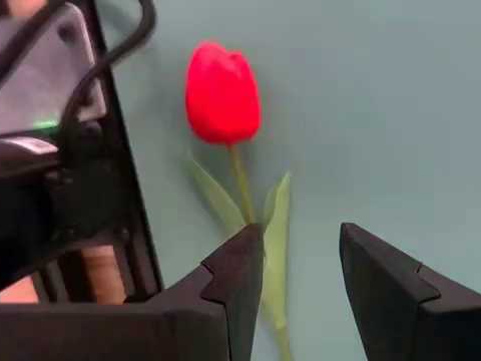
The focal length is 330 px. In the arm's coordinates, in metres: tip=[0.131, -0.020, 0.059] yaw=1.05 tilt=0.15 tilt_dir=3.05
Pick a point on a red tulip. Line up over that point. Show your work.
Red tulip: at (220, 95)
Spot straight below the gripper: (302, 191)
Offset right in the picture ~ -0.037 m
Offset up in the picture ~ 0.049 m
Picture right, in the arm's axes = (cos(yaw), sin(yaw)) = (cos(1.05), sin(1.05)) = (0.498, 0.867)
Picture up, in the arm's axes = (-sin(yaw), cos(yaw)) = (-0.867, 0.498)
Move = offset right * picture right + offset up * picture up = -0.037 * (0.498, 0.867) + 0.049 * (-0.867, 0.498) = (-0.061, -0.008) m
Goal = tip + move = (0.131, -0.020) + (-0.061, -0.008) = (0.070, -0.028) m
Length of the move = sqrt((-0.061)**2 + (-0.008)**2) = 0.062 m
Lined up to begin with (within 0.02 m)? 0.062 >= 0.02, so no
